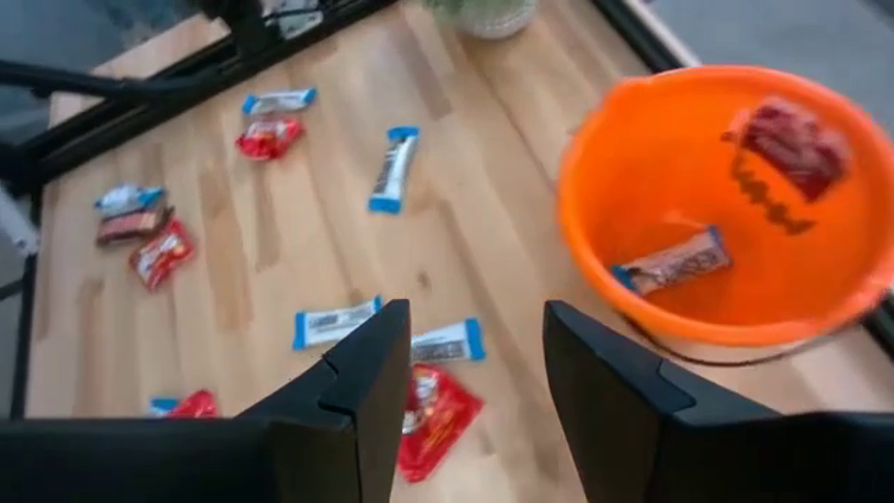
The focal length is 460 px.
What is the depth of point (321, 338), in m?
0.40
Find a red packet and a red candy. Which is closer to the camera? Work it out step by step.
Red packet: pixel (442, 407), depth ≈ 35.1 cm
Red candy: pixel (266, 141), depth ≈ 50.8 cm
Comparison: 35.1 < 50.8
Closer: red packet
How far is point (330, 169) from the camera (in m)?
0.49
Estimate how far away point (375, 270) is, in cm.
42.9
